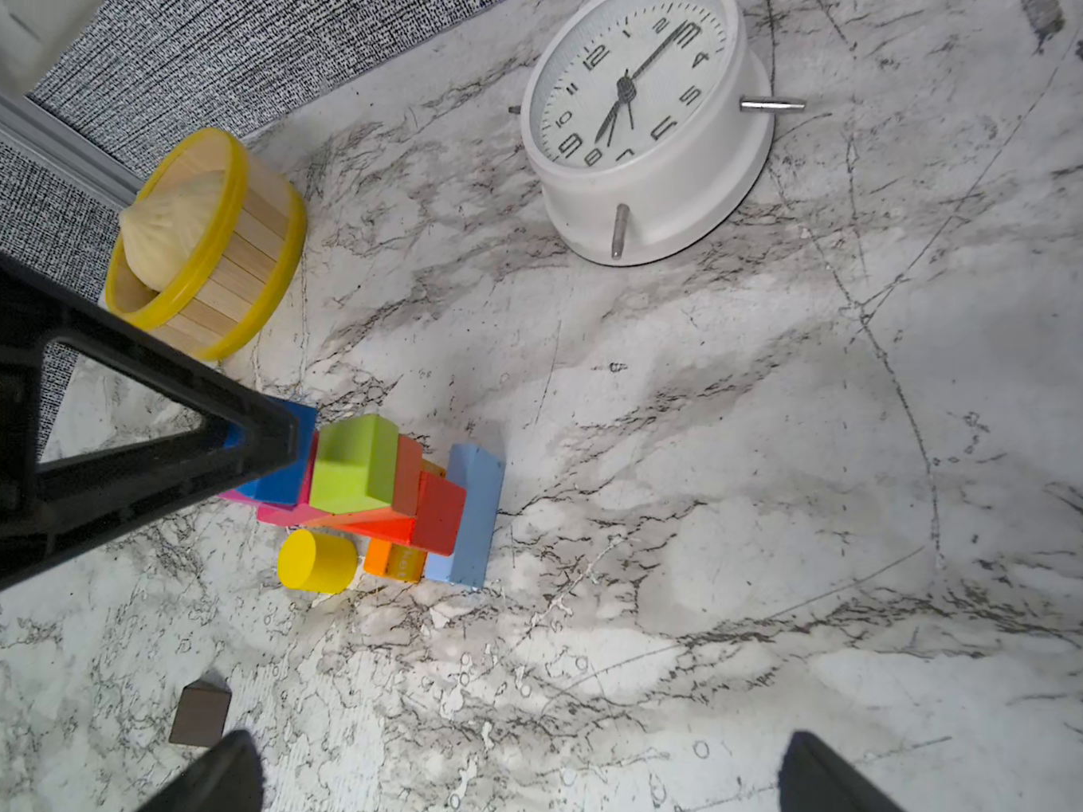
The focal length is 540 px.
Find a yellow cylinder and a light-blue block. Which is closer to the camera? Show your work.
Yellow cylinder: at (318, 559), depth ≈ 28.2 cm
Light-blue block: at (477, 469), depth ≈ 25.0 cm
Depths: 25.0 < 28.2
Closer to the camera: light-blue block
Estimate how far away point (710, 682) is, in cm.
19.9
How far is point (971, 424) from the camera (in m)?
0.182
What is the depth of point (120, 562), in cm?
43.4
